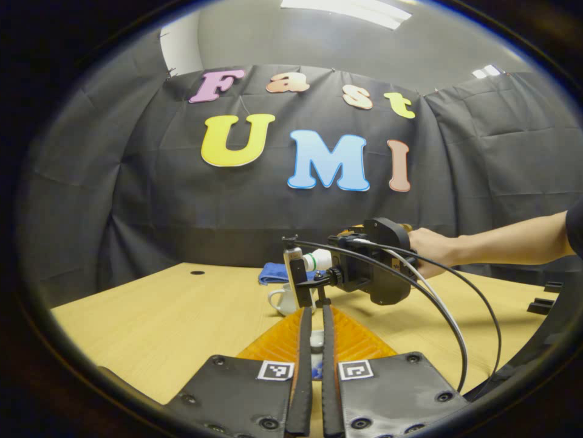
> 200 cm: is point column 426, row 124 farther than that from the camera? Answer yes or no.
no
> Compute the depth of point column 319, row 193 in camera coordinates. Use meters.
0.842 m
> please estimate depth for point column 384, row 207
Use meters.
0.852 m
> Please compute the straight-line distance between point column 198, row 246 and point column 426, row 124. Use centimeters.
153.1 cm
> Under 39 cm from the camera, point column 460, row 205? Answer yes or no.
no
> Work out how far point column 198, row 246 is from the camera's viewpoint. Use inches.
32.3 in
